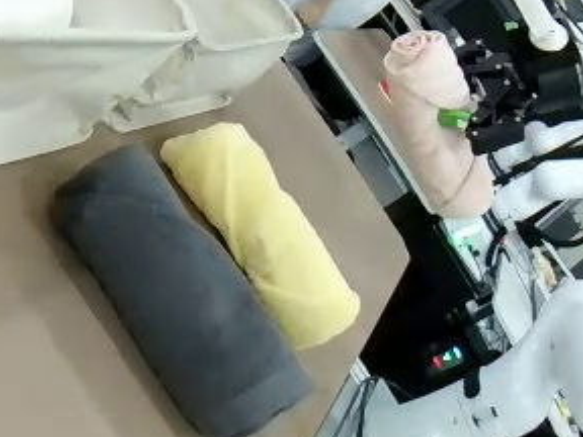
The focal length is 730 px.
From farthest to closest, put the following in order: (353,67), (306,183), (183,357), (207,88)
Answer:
(353,67), (306,183), (207,88), (183,357)

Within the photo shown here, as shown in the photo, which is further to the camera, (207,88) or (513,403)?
(513,403)

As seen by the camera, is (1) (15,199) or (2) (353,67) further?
(2) (353,67)

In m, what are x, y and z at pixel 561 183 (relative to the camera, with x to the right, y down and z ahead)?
(0.760, -0.110, 1.974)

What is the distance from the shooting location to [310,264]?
0.638 metres

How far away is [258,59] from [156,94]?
17.2cm

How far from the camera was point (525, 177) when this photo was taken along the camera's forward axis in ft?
6.581

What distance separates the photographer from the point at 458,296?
204.7 cm

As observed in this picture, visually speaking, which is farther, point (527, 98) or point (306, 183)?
point (306, 183)

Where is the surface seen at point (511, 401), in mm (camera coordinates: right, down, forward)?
(301, 236, 941)

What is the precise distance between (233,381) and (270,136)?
51.3cm

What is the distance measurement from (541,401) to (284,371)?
22.89 inches

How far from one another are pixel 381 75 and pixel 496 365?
4.964ft

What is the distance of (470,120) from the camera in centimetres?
73.1

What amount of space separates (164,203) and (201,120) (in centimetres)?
31.6

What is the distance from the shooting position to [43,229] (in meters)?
0.478

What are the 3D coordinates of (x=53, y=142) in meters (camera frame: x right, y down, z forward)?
(-0.176, -0.059, 0.527)

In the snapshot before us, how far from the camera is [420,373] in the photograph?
102.73 inches

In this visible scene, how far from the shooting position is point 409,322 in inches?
88.80

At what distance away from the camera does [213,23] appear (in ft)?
2.751

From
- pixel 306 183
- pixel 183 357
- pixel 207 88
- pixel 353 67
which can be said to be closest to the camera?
pixel 183 357

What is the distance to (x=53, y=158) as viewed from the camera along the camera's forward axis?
0.531m

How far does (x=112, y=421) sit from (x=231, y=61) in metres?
0.374
